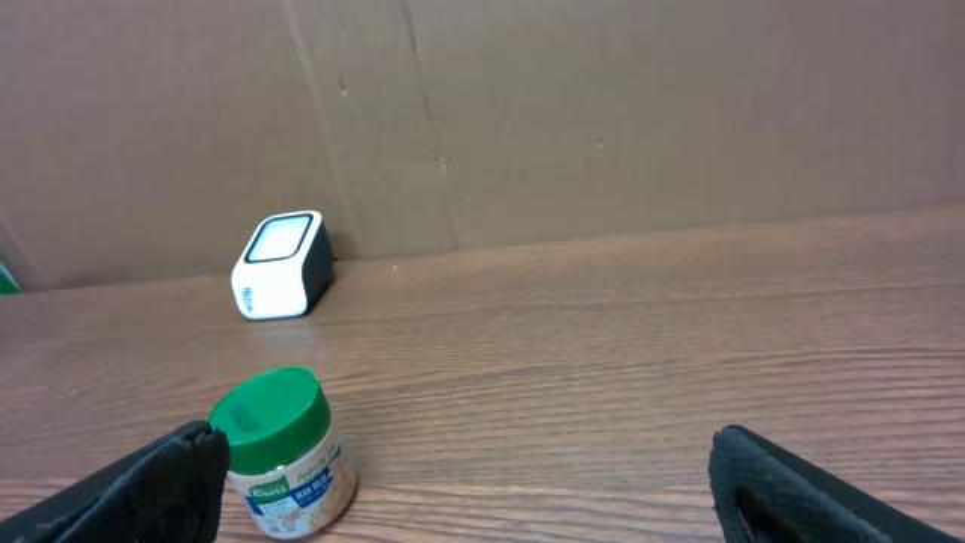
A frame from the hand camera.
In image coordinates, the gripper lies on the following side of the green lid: right.
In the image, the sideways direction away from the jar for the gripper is right.
